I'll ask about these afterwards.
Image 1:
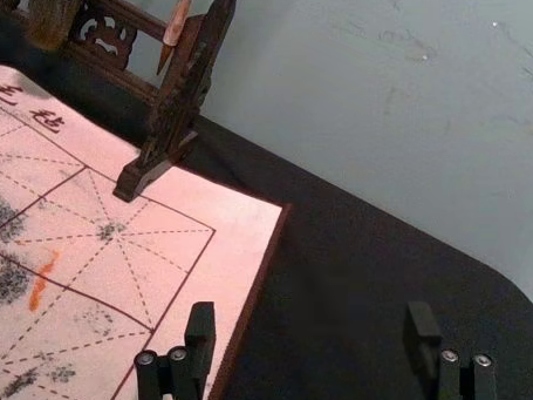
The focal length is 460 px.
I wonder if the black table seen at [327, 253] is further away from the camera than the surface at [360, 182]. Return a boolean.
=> false
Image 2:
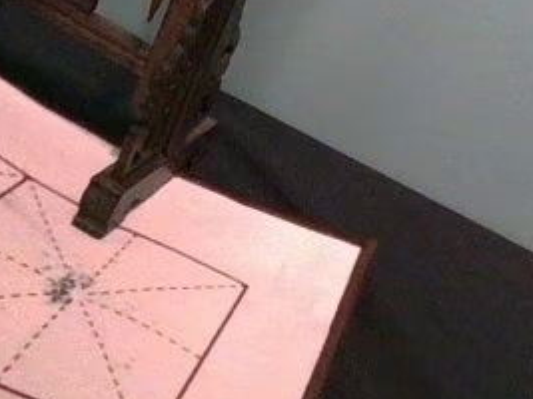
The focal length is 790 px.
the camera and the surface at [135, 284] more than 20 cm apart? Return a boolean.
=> true
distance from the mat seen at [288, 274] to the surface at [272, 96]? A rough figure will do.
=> approx. 16 cm
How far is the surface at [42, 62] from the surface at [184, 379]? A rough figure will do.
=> approx. 20 cm
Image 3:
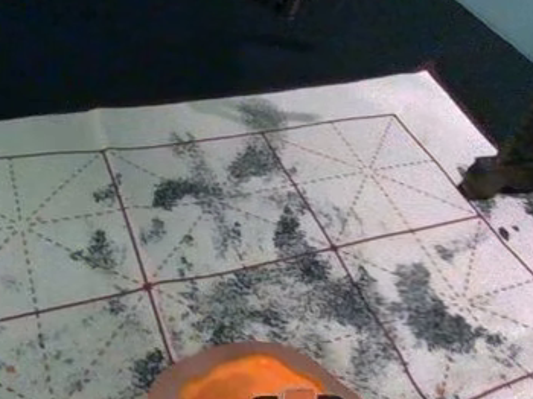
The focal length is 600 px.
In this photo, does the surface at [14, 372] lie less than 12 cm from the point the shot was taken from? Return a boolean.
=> false
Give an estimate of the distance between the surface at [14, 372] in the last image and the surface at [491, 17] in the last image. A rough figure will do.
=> approx. 47 cm
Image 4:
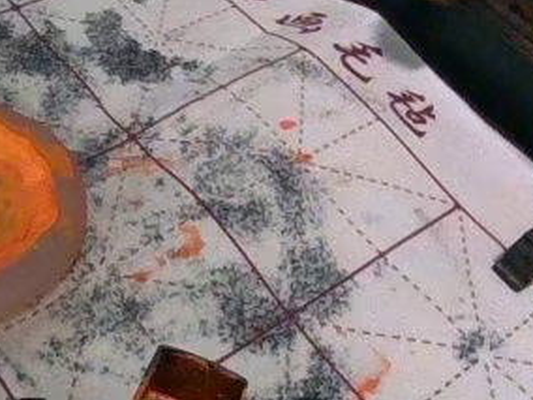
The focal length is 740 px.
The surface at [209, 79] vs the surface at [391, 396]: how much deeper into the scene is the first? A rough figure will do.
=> approx. 7 cm
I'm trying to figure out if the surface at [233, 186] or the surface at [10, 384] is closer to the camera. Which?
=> the surface at [10, 384]
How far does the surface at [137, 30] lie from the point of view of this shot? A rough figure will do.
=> approx. 35 cm
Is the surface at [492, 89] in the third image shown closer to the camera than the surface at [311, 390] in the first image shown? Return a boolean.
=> false
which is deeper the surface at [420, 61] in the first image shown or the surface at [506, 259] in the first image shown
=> the surface at [506, 259] in the first image shown
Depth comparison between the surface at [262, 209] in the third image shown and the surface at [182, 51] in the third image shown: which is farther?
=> the surface at [182, 51] in the third image shown
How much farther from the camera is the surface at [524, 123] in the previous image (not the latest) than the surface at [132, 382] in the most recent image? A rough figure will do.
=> 9 cm
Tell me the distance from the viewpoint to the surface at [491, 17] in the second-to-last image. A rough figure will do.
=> approx. 53 cm
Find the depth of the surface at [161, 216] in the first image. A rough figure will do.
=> approx. 32 cm
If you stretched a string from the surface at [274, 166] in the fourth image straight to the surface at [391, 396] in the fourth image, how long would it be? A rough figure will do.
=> approx. 10 cm
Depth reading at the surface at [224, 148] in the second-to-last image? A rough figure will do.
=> approx. 36 cm
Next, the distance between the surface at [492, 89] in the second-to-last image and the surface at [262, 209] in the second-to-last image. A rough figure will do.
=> approx. 23 cm
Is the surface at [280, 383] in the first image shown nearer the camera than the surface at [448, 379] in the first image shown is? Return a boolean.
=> false
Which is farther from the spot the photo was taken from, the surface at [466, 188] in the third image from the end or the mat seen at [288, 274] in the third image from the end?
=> the surface at [466, 188] in the third image from the end
